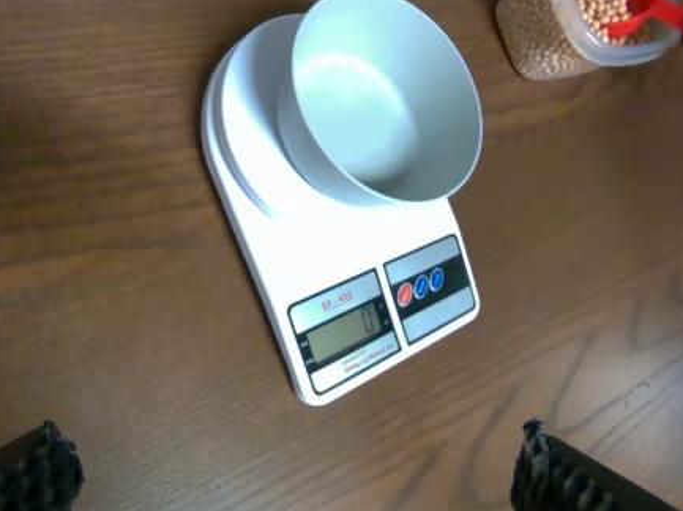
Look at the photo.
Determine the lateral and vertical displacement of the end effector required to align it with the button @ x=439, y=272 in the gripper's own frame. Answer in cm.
In the gripper frame, pointing the fingers straight at the button @ x=439, y=272 calls for a shift of 9.3 centimetres to the right and 7.4 centimetres down.

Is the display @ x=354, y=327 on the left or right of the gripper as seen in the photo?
Pretty sure it's right.

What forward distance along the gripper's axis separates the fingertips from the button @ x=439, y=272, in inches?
Roughly 9.5 inches.

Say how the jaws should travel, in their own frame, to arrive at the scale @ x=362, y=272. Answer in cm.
The fingertips will meet the scale @ x=362, y=272 after a gripper-frame move of 3.8 centimetres to the right, 6.1 centimetres down and 21.4 centimetres forward.

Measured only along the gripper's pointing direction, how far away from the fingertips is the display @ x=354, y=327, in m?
The display @ x=354, y=327: 0.195 metres.

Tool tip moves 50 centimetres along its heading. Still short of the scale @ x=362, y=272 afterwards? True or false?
False

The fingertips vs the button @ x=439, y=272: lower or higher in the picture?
In the picture, the fingertips appear lower than the button @ x=439, y=272.

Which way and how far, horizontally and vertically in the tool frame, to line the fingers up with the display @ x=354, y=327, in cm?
You'd move 3.2 centimetres to the right and 8.9 centimetres down.

